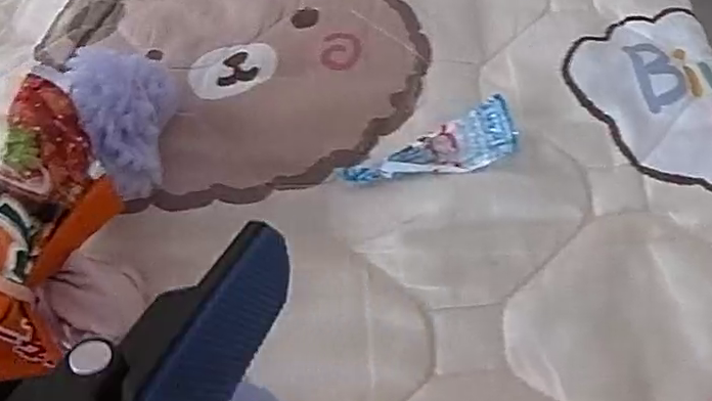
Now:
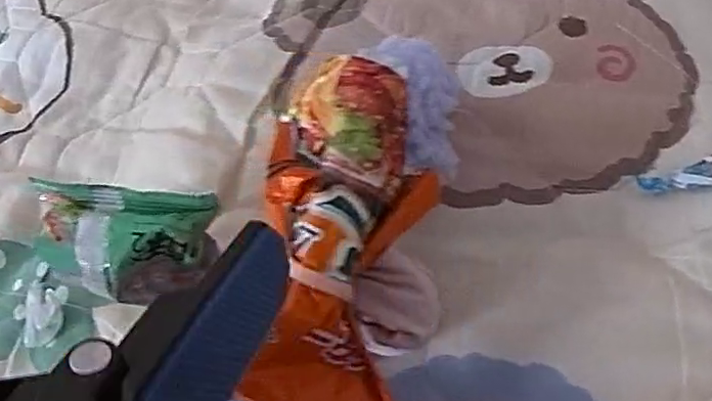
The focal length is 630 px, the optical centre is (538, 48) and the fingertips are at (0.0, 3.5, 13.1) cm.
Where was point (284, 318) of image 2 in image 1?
out of view
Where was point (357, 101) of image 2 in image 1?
[20, 115]
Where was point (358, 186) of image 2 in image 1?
[20, 193]
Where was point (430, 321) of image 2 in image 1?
[115, 321]
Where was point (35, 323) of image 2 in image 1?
out of view
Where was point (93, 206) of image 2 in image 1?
out of view
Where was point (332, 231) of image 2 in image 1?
[3, 236]
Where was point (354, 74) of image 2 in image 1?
[24, 90]
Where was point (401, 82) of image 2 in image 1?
[62, 94]
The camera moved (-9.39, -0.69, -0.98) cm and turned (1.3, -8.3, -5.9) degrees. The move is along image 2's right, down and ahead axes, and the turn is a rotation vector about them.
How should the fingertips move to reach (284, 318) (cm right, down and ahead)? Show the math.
Match in image 1: out of view, so can't triangulate
Estimated depth ≈ 15.4 cm
Right of the camera ≈ -7.1 cm
Down from the camera ≈ 7.6 cm
Offset = (right, down, depth) - fingertips = (-7.1, 7.6, 15.4) - (0.0, 3.5, 13.1) = (-7.1, 4.1, 2.3) cm
Is that point where the fingertips would close? no
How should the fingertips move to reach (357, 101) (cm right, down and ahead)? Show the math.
Match in image 1: (20, 115)
Lens distortion: too large to triangulate
Estimated depth ≈ 18.9 cm
Right of the camera ≈ -5.6 cm
Down from the camera ≈ 1.7 cm
Offset = (right, down, depth) - fingertips = (-5.6, 1.7, 18.9) - (0.0, 3.5, 13.1) = (-5.6, -1.8, 5.8) cm
Is that point where the fingertips would close? no
